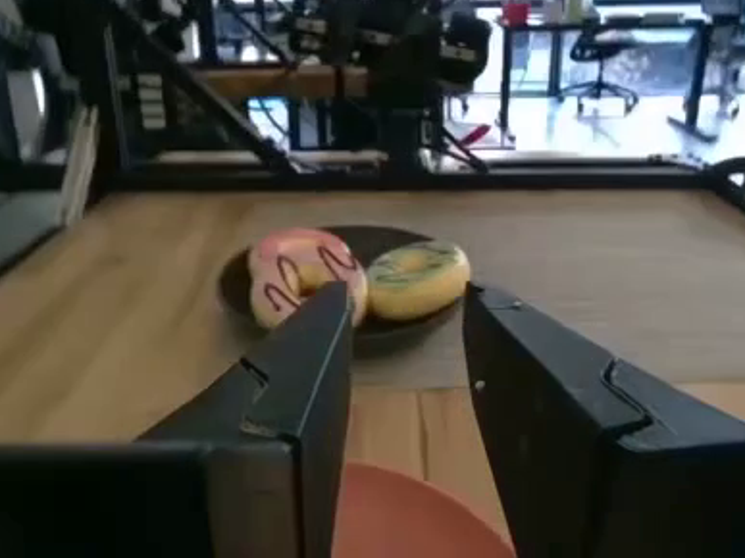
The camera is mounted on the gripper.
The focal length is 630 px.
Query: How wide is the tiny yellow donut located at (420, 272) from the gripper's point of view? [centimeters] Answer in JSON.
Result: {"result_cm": 7}
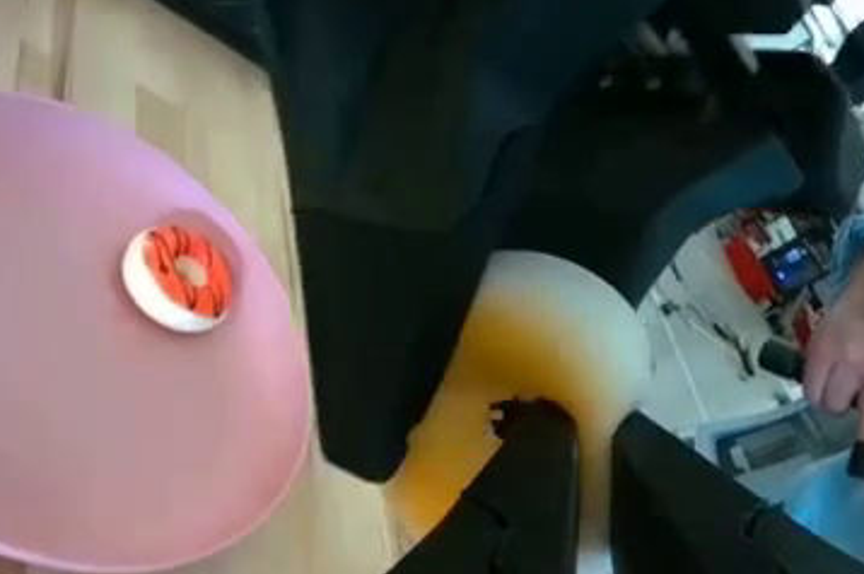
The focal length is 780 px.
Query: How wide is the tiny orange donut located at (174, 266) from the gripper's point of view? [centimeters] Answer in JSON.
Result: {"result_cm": 5}
